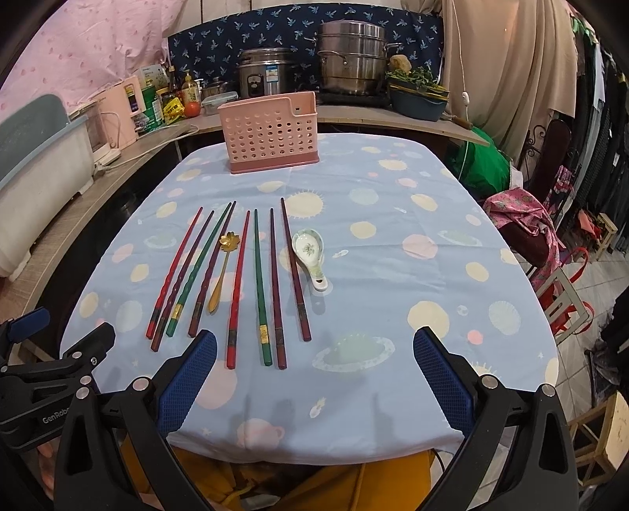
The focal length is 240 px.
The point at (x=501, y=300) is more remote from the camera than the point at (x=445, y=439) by 8.3 cm.
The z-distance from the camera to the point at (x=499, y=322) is 21.3 cm.
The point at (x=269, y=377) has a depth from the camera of 19.4 cm.
